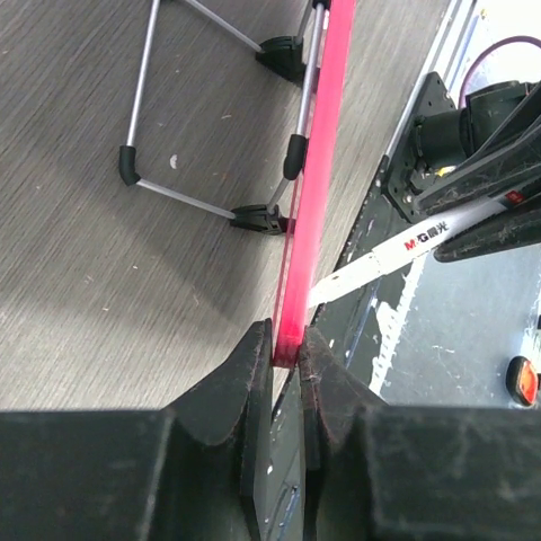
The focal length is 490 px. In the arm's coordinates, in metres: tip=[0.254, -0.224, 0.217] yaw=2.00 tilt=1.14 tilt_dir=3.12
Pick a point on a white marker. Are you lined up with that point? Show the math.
White marker: pixel (428, 233)
Going straight down, the gripper lands at: (55, 322)
Error right in the image ≈ 0.038 m
Error up in the image ≈ 0.031 m
Image right, in the arm's axes = (cos(yaw), sin(yaw)) = (cos(2.00), sin(2.00)) = (-0.416, 0.909)
Image up, in the arm's axes = (-sin(yaw), cos(yaw)) = (-0.909, -0.416)
Move = error right × image right + error up × image up = 0.038 × (-0.416, 0.909) + 0.031 × (-0.909, -0.416) = (-0.044, 0.022) m
Goal = tip + move = (0.254, -0.224) + (-0.044, 0.022) = (0.210, -0.202) m
Length of the move = √((-0.044)² + 0.022²) = 0.049 m
Lined up (within 0.02 m)? 0.049 ≥ 0.02, so no
